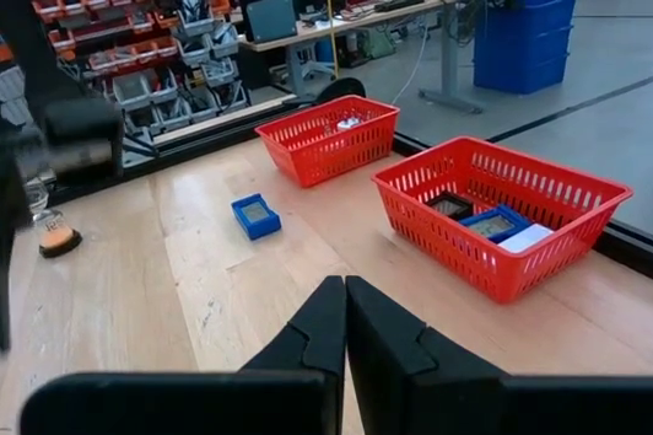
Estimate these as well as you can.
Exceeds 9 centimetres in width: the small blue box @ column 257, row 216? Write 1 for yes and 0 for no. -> 0
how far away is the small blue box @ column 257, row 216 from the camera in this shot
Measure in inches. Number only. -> 16
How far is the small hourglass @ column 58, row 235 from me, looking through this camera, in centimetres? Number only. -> 46
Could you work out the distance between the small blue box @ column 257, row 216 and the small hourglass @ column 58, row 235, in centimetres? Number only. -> 24
